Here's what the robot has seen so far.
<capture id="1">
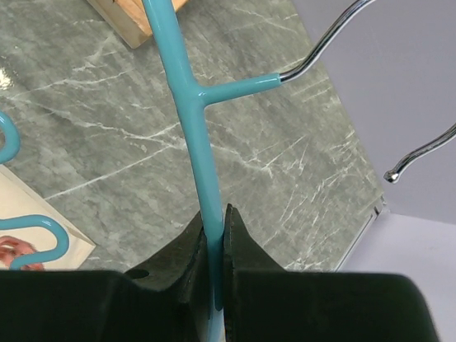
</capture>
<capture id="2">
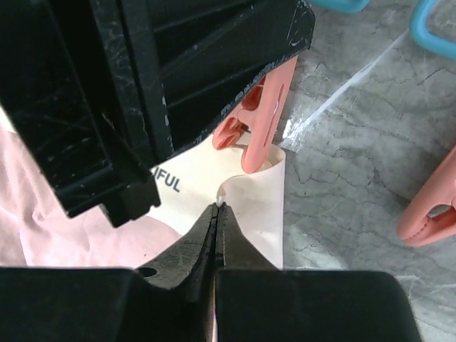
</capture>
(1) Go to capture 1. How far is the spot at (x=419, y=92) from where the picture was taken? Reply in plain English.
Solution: The depth of the spot at (x=419, y=92) is 45.6cm.
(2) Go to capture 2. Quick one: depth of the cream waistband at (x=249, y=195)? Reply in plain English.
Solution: In camera coordinates, the cream waistband at (x=249, y=195) has a depth of 14.7cm.
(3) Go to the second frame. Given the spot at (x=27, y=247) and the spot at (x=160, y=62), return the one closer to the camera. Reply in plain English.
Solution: Depth-wise, of the spot at (x=27, y=247) and the spot at (x=160, y=62), the nearer is the spot at (x=160, y=62).
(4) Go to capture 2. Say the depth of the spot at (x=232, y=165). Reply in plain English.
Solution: The z-distance from the camera to the spot at (x=232, y=165) is 16.6cm.
